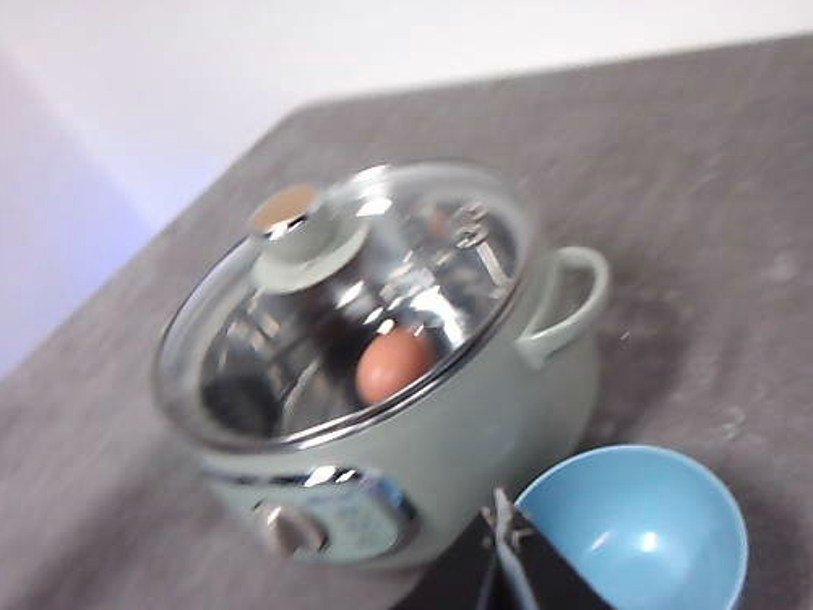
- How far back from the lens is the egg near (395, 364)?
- About 44.3 cm
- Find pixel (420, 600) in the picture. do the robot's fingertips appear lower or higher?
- Higher
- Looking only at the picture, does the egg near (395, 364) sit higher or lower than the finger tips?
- Higher
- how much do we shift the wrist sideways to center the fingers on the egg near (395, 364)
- Left by 6.4 cm
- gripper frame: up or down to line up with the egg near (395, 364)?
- Down
